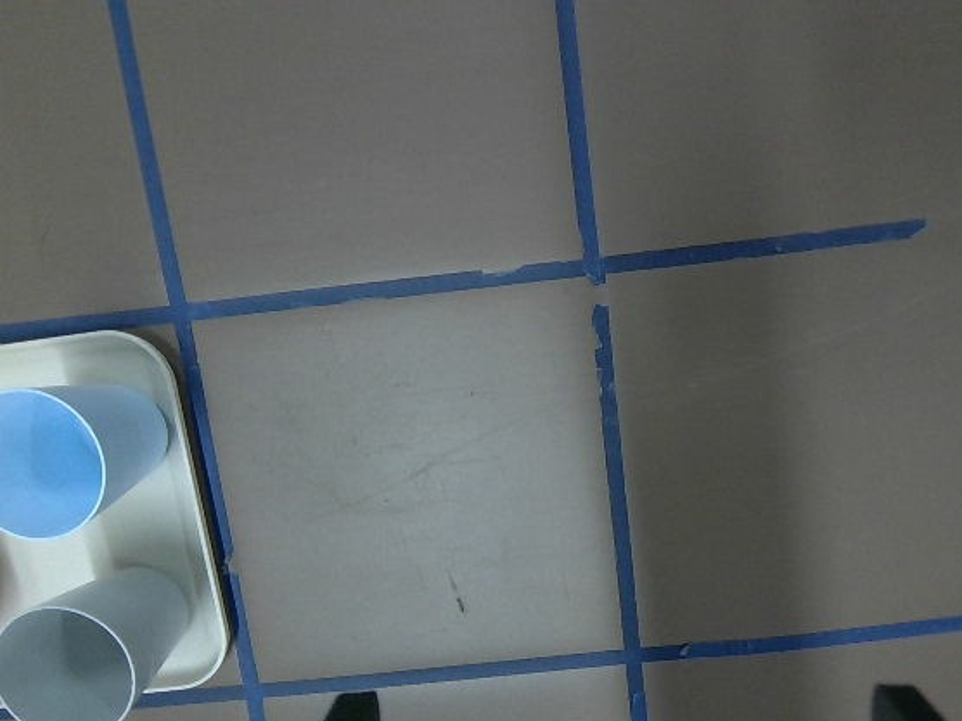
Locate a blue cup with one point. Answer "absent" if you can't see it.
<71, 464>
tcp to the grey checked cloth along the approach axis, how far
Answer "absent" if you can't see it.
absent
Q: how far are the fingertips from the grey cup? Answer "absent" if you can't see it.
42.9 cm
